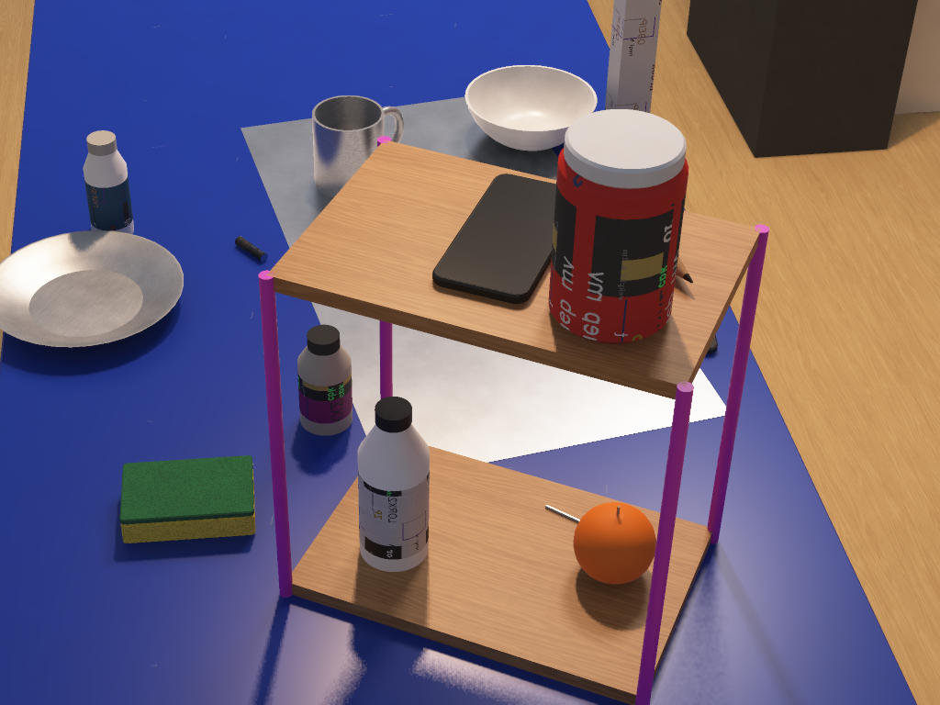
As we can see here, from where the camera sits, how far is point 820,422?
2.826m

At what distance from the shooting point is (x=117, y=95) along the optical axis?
2.054m

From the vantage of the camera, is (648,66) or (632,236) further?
(648,66)

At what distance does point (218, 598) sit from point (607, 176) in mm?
552

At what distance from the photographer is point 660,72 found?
3772 mm

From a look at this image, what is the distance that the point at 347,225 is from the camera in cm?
125.7

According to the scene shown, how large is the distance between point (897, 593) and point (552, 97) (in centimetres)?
99.4

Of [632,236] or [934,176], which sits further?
[934,176]

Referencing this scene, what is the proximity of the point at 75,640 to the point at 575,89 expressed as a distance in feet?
3.167

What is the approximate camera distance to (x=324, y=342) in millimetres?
1515

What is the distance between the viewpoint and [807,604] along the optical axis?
141.3cm

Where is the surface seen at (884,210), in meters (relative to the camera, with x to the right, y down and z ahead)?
(0.831, -0.284, 3.346)

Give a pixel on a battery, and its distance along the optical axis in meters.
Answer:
(251,249), 1.787 meters

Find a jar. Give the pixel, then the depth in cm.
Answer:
(617,225), 108.3 cm

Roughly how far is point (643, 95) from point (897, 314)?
126.2cm

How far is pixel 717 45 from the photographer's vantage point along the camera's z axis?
12.068 ft

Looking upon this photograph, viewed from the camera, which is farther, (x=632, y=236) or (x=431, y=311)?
(x=431, y=311)

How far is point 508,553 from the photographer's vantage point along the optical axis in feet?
4.699

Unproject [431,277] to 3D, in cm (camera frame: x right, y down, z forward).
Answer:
(-2.8, -5.4, 120.7)
